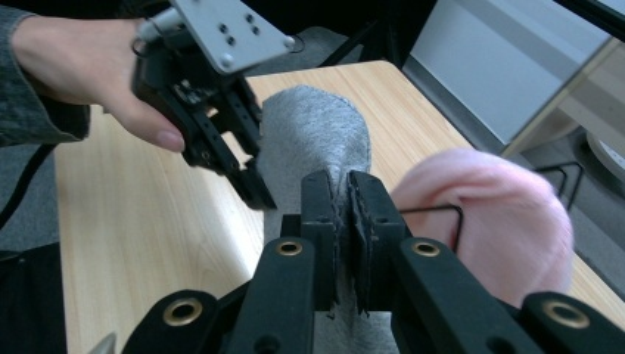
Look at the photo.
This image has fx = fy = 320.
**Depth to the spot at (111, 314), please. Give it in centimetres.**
I'd estimate 29.9 cm.

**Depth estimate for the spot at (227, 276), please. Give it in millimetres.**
Around 341 mm.

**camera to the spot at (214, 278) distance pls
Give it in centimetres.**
The spot at (214, 278) sits about 33.8 cm away.

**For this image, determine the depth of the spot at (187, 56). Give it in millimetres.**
Around 195 mm.

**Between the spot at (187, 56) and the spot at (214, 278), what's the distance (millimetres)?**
Around 232 mm, point to point.

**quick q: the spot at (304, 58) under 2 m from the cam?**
yes

